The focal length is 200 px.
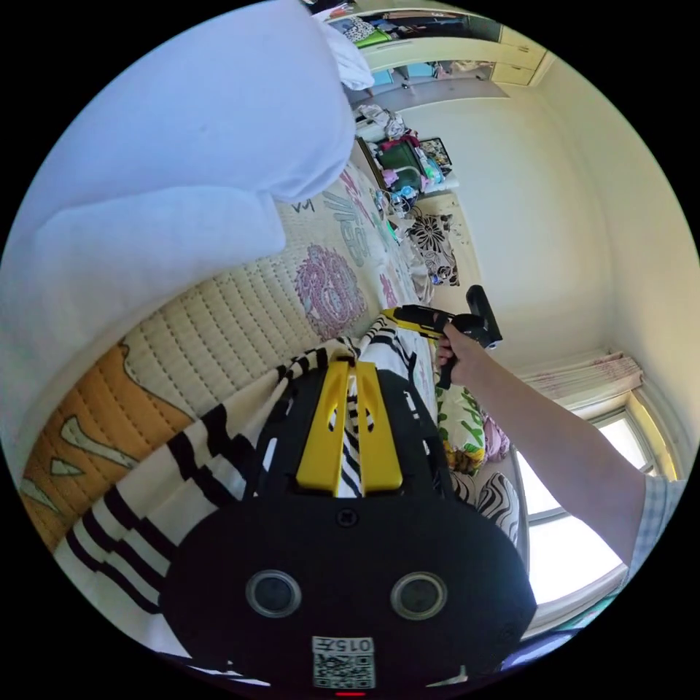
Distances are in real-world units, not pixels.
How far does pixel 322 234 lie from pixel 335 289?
8.1cm

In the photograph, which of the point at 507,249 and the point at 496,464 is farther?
the point at 507,249

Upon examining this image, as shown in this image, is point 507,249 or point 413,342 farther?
point 507,249

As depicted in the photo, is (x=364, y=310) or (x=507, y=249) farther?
(x=507, y=249)

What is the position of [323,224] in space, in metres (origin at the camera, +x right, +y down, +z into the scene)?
(-0.040, -0.180, 0.246)

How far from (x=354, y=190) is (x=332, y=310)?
19.88 inches

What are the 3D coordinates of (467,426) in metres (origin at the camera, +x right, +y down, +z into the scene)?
(0.612, 0.373, 0.967)

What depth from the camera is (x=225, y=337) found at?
11.3 cm

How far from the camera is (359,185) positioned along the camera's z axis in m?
0.585

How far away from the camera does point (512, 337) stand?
171.3 centimetres

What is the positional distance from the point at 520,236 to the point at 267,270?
7.422ft

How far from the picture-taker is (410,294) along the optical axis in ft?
3.143

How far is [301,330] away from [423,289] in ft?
4.149

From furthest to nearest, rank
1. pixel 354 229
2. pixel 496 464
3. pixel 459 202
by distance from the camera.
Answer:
1. pixel 459 202
2. pixel 496 464
3. pixel 354 229

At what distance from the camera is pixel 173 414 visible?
0.076 meters

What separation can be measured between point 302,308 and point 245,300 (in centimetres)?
6.0

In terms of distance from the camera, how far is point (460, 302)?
70.68 inches

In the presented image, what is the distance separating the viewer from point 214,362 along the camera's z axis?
4.04 inches

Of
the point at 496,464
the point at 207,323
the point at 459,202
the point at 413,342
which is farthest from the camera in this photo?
the point at 459,202

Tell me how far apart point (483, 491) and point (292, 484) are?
1.233 meters

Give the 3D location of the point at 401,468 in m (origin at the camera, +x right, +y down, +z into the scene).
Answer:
(0.017, 0.039, 0.064)

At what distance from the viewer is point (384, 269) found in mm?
521

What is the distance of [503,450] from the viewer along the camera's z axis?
111.9cm
